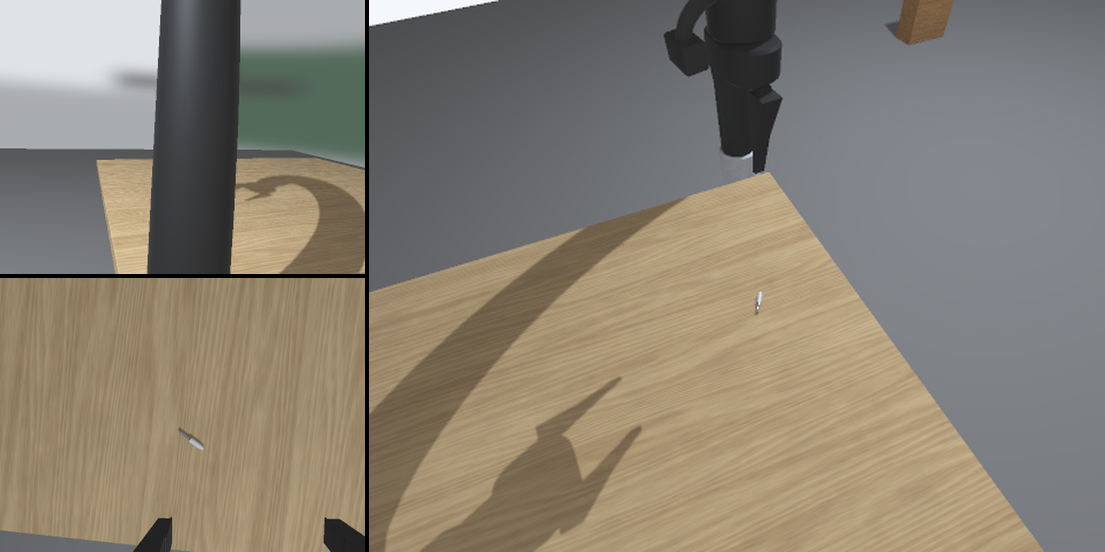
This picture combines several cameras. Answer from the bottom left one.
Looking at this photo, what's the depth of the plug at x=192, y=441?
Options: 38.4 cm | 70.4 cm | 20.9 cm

38.4 cm

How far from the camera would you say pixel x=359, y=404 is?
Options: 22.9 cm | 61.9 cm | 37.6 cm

37.6 cm

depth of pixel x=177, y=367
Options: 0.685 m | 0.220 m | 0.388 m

0.388 m

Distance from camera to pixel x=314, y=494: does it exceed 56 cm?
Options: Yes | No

No

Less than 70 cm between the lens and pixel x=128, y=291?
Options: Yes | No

Yes

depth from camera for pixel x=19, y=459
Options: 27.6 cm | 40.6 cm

40.6 cm

